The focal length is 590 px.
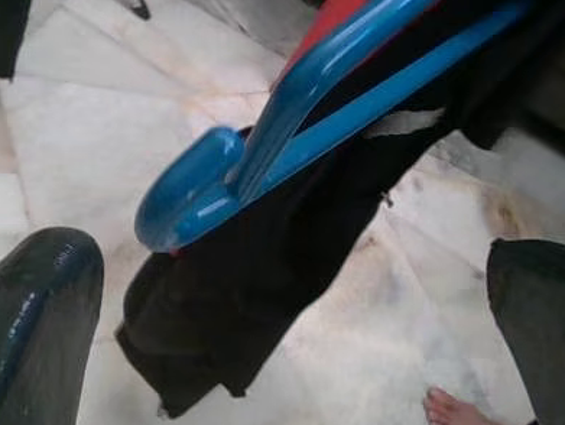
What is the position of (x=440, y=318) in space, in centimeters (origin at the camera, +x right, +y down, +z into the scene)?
(27.4, 18.6, 104.8)

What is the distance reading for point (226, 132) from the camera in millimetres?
175

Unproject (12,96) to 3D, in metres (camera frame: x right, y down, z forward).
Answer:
(-0.459, -0.198, 0.960)

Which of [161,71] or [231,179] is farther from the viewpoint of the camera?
[161,71]

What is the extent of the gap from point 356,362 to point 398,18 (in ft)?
2.764

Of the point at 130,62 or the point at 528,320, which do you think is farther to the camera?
the point at 130,62

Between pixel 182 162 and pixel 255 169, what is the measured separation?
0.025m

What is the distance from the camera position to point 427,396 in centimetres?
94.5

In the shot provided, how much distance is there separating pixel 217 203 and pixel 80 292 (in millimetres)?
102

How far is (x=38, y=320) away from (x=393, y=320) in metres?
0.977

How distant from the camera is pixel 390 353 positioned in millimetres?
965

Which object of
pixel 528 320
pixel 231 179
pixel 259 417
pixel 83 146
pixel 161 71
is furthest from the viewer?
pixel 161 71

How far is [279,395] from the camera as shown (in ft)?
2.775

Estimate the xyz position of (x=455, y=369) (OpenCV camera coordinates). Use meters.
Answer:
(0.286, 0.260, 0.997)

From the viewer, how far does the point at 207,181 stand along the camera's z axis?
0.180m

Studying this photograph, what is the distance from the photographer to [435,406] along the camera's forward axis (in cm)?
93.6

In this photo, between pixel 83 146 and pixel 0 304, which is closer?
pixel 0 304

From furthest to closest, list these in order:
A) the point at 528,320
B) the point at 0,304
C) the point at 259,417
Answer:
the point at 259,417, the point at 528,320, the point at 0,304

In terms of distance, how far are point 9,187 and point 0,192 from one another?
0.016 metres

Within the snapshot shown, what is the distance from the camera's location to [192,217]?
0.611 ft

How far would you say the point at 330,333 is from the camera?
3.089 feet

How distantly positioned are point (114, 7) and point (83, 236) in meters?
1.222

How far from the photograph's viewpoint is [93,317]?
0.096 m
